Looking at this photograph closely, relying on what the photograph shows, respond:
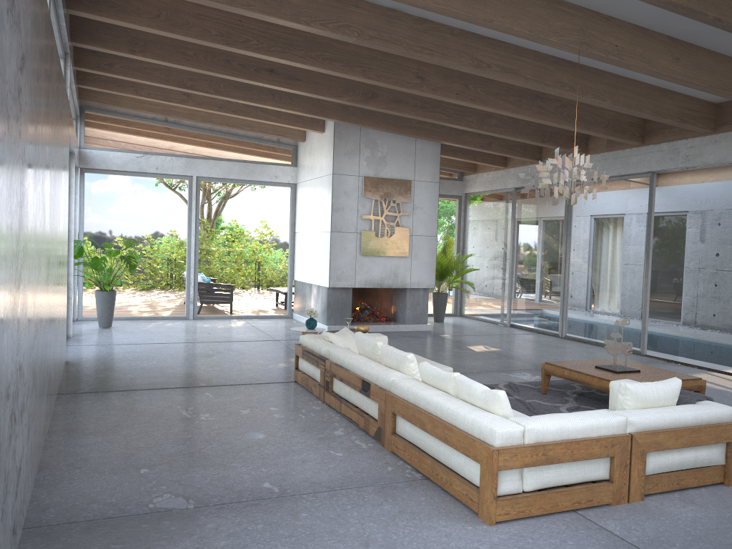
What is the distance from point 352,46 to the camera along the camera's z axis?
7524 mm

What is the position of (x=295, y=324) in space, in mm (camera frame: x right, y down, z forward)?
(-1294, 926, 11650)

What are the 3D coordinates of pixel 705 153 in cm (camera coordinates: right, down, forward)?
(452, -162, 845)

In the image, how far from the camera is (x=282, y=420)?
17.5ft

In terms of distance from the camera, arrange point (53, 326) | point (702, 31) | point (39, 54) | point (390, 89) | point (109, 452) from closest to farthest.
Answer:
point (39, 54) → point (109, 452) → point (53, 326) → point (702, 31) → point (390, 89)

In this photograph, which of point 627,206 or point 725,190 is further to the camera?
point 725,190

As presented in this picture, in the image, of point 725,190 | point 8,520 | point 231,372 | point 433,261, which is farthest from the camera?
point 725,190

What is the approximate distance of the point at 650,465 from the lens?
3.88 m

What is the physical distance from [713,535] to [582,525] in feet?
2.26

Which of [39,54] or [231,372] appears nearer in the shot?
[39,54]

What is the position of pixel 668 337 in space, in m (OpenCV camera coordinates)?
(5.81, 1.22, 12.19)

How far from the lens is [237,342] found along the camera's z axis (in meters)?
9.41

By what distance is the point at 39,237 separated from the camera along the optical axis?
12.7 ft

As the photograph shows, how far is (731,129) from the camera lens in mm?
8078

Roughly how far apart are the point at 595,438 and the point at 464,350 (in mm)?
5685

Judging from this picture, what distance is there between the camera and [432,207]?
37.4 ft

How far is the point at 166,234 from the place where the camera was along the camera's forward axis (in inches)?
461

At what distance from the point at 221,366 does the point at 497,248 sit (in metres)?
7.13

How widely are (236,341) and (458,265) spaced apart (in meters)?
5.36

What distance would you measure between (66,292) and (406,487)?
5088 mm

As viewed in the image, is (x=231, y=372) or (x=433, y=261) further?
(x=433, y=261)

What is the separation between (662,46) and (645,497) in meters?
4.53

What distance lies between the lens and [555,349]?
982 cm
